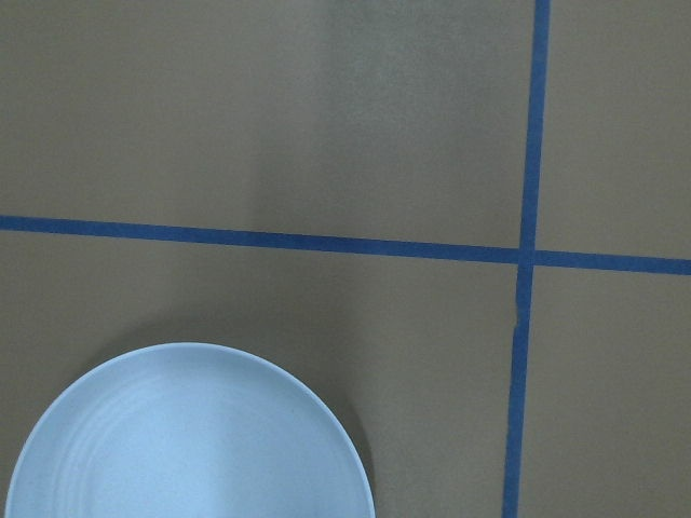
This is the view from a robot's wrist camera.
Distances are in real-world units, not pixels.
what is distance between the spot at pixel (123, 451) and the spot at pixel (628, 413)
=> ~0.327 m
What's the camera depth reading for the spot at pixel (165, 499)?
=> ~0.324 m
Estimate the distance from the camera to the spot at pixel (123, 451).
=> ~0.325 m
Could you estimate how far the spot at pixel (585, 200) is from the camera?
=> ~0.324 m
